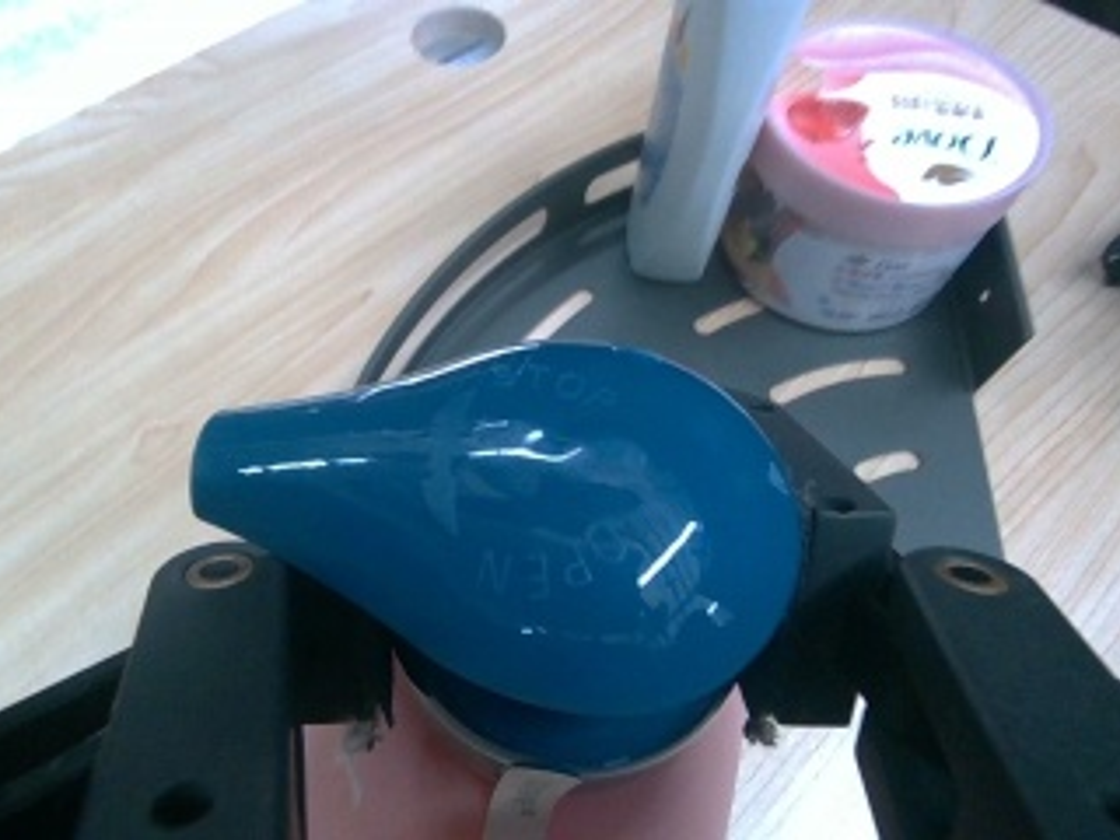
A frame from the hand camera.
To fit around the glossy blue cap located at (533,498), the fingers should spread 4.4 cm.
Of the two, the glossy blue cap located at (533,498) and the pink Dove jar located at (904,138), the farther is the pink Dove jar.
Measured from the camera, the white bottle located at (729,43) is 20.8 cm away.
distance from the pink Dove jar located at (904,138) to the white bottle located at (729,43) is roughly 8.7 cm
